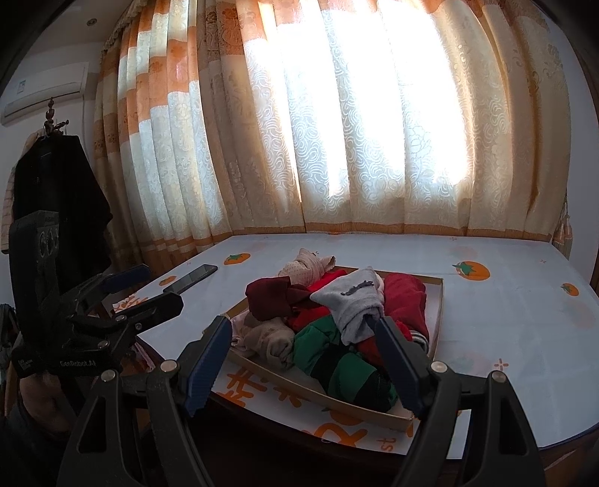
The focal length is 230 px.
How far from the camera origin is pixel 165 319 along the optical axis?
129 millimetres

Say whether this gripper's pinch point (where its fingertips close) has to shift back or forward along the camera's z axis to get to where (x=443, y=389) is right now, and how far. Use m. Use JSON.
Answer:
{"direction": "back", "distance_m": 0.071}

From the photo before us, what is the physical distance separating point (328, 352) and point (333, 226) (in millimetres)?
517

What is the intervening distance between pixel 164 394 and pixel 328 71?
2.219ft

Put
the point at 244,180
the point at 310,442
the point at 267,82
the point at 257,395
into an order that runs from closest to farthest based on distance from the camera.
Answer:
1. the point at 310,442
2. the point at 257,395
3. the point at 267,82
4. the point at 244,180

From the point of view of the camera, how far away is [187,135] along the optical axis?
0.733 meters

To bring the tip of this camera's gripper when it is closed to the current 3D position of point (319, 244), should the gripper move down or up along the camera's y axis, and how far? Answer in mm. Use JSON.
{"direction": "up", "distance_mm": 74}

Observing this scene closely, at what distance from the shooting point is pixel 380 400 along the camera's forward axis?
16.4cm

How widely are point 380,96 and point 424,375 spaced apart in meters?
0.597

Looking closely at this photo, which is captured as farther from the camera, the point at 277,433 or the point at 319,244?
the point at 319,244

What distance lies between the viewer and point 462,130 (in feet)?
1.294

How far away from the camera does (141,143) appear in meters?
0.844

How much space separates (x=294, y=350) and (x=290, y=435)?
98 millimetres

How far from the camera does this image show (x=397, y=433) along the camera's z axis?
152 millimetres

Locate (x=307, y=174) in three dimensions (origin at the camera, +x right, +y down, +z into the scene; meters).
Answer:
(0.016, -0.244, 0.635)

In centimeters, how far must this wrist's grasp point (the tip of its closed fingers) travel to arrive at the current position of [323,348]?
11.6

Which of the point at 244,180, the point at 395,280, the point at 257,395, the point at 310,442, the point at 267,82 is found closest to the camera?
the point at 310,442

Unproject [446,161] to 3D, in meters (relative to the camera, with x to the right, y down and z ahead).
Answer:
(0.359, -0.240, 0.449)

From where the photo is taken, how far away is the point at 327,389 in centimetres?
20.5

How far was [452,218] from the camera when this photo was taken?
20.07 inches

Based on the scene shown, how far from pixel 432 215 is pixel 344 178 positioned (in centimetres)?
26.4

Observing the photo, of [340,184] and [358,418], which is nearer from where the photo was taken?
[358,418]

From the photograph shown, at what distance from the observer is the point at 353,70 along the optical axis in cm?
42.3

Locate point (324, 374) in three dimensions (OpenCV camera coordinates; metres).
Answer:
(0.022, 0.119, 0.213)

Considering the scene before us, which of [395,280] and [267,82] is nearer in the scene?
[395,280]

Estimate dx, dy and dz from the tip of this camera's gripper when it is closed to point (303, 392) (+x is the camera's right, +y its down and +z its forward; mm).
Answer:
(0, 101, 77)

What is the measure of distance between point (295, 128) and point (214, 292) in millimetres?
485
